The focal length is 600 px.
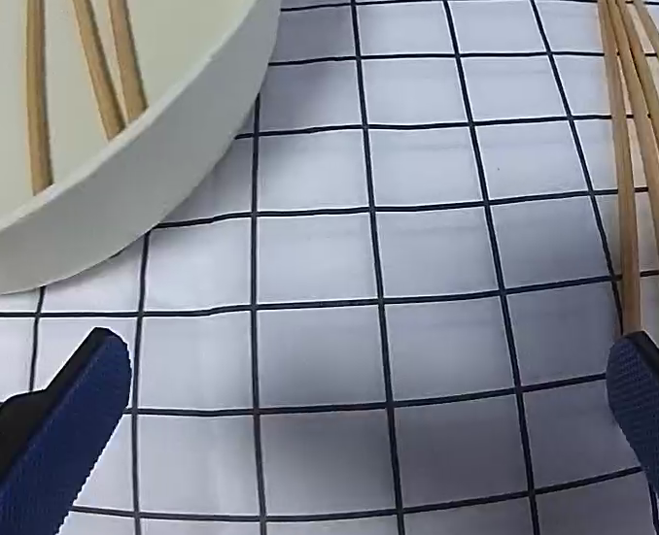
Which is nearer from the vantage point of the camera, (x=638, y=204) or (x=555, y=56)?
(x=638, y=204)

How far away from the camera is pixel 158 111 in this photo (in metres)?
0.165

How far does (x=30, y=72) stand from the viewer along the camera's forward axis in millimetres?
242

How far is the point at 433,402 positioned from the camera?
211 millimetres

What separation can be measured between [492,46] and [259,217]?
0.462 feet

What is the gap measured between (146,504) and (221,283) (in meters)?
0.090

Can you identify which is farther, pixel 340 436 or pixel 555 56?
pixel 555 56

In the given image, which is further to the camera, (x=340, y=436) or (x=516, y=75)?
(x=516, y=75)

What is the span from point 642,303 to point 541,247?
0.161 feet

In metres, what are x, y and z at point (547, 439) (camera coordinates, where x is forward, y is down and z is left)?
(0.202, 0.065, -0.078)

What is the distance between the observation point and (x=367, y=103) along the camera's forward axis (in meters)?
0.257

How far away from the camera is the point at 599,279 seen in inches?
8.79

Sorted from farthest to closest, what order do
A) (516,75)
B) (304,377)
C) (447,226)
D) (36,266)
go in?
(516,75), (447,226), (304,377), (36,266)

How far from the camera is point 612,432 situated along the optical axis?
201 mm

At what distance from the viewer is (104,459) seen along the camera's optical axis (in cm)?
20.5

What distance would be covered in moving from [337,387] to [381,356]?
2.0cm

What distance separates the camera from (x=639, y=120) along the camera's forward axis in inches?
9.65

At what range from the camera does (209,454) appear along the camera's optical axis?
0.205m

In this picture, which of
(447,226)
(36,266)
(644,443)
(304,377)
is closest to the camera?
(644,443)

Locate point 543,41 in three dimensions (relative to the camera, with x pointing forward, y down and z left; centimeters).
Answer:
(26.8, -11.1, -10.7)

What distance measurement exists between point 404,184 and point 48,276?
146 mm

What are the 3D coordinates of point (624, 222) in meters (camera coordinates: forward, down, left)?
(0.229, -0.016, -0.124)

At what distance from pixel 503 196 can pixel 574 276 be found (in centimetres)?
4.5
